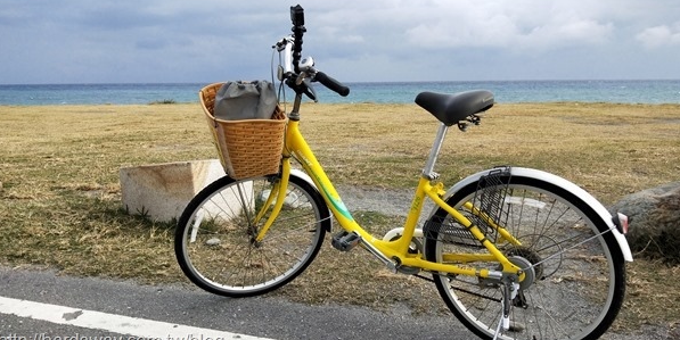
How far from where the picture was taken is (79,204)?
17.9 ft

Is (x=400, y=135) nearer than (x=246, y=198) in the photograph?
No

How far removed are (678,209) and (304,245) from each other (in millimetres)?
2525

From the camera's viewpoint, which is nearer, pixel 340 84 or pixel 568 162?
pixel 340 84

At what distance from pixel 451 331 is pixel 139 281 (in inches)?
74.4

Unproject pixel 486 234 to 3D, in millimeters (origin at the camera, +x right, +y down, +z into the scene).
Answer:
(691, 305, 2894)

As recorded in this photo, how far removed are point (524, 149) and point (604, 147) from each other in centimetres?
123

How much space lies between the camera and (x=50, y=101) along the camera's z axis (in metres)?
55.7

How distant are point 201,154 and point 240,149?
20.9 feet

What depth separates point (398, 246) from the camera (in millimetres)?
3131

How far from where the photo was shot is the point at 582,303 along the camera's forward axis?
3449mm

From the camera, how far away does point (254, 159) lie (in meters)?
3.01

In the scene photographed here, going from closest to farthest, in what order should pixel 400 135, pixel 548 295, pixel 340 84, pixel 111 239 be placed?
pixel 340 84 → pixel 548 295 → pixel 111 239 → pixel 400 135

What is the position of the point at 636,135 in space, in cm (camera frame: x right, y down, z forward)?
(557, -64, 1159)

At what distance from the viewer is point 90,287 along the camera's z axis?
11.9 ft

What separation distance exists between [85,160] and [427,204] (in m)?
5.76

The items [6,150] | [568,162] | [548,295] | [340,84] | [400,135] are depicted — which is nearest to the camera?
[340,84]

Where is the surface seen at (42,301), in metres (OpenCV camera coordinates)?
(-1.64, 0.73, 3.39)

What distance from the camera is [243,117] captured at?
116 inches

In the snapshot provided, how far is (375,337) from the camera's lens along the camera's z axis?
3020 mm

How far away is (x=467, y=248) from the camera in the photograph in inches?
120

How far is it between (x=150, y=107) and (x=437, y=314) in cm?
2266
